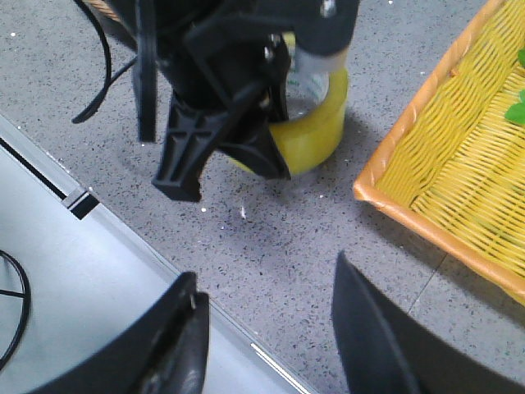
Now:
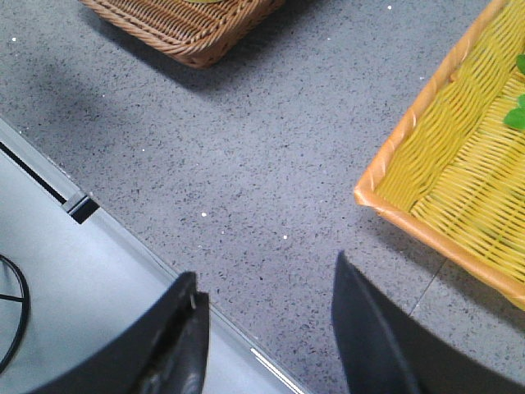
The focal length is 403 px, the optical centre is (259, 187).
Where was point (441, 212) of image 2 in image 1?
[442, 207]
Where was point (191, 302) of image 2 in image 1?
on the gripper
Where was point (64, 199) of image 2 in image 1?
[64, 194]
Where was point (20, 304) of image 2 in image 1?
[21, 299]
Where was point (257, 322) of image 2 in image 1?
[256, 317]
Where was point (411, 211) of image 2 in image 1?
[411, 206]
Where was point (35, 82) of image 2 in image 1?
[34, 77]
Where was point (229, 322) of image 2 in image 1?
[229, 317]
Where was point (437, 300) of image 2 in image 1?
[437, 295]
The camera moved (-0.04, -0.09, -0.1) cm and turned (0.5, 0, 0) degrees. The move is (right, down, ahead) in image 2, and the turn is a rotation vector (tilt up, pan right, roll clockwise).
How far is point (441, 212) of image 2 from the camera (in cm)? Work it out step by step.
Same point in image 1: (442, 207)
Lens distortion: small
Without the rotation = (442, 207) rotated by (-0.5, 0, 0) degrees = (442, 211)
Shift in x = 442 - 441 = 1 px, too small to triangulate
Estimated depth ~ 32.3 cm
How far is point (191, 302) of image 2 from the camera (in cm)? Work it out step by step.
Same point in image 1: it moves with the camera, so can't triangulate
Estimated depth ~ 9.6 cm
